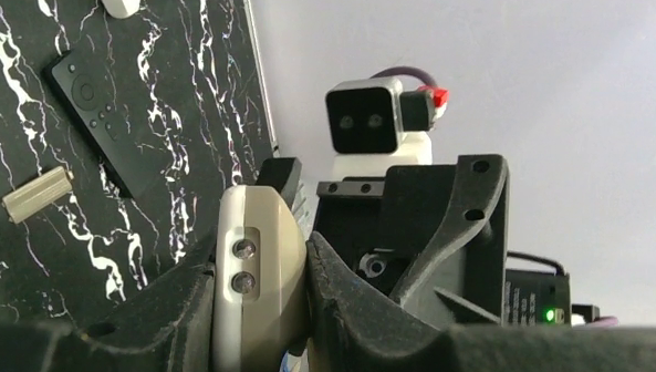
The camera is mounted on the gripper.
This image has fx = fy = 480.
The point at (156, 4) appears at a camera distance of 50 cm.
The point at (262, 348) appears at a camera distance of 10 cm.
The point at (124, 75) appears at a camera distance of 45 cm.
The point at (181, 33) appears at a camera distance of 54 cm.
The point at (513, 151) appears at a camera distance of 72 cm.
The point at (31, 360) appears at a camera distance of 3 cm.
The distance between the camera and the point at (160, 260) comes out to 51 cm.
